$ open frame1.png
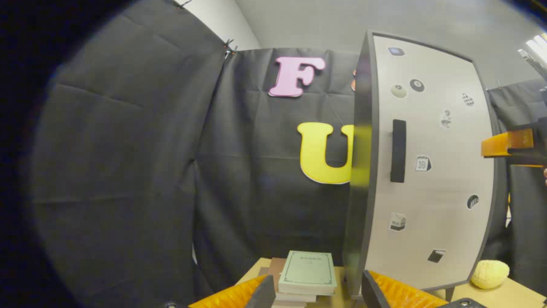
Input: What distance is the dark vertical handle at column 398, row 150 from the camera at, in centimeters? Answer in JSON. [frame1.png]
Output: {"value_cm": 34.9}
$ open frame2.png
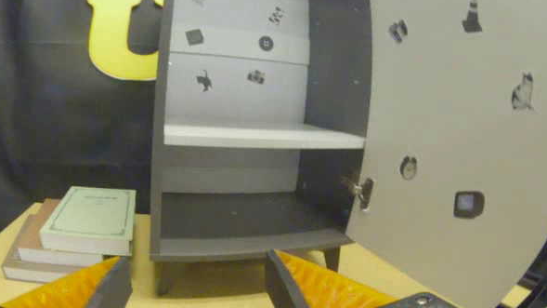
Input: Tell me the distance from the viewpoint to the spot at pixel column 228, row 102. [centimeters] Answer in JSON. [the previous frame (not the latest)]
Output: {"value_cm": 106.3}
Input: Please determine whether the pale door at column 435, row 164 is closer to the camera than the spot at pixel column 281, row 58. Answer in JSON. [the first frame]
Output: {"value": true}
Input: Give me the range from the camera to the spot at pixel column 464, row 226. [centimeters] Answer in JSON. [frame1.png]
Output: {"value_cm": 27.9}
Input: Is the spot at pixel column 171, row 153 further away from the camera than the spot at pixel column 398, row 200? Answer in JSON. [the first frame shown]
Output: {"value": true}
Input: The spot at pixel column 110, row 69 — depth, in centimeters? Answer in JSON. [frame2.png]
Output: {"value_cm": 72.4}
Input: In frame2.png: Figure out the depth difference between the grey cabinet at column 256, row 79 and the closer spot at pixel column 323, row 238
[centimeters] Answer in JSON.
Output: {"value_cm": 18.2}
